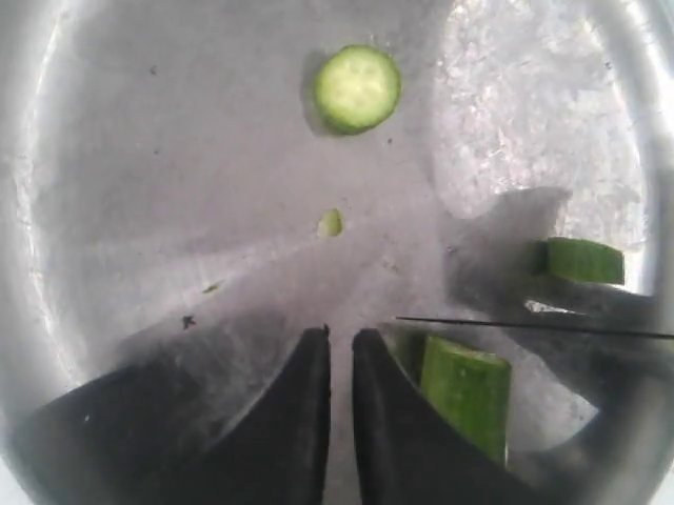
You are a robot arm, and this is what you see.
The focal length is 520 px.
Of pixel column 597, row 467 and the round pale-green slice near column 357, row 88, the one in front from the camera's view is the round pale-green slice near column 357, row 88.
The camera's distance to the tiny scrap near column 329, row 221 comes out to 5.9 inches.
Between pixel column 561, row 141 and pixel column 150, row 80, the object deeper in the scene is pixel column 561, row 141.
Of the two, pixel column 375, row 115 and pixel column 301, row 423, the one nearest the camera is pixel column 301, row 423.
The tiny scrap near column 329, row 221 and the round pale-green slice near column 357, row 88 are 1.5 inches apart.
The distance between the lens and the cut vegetable near column 466, row 390 is 5.3 inches.
The camera sees pixel column 170, row 219 at a depth of 5.2 inches.
Pixel column 53, row 345 lies at roughly 4.6 inches from the camera.
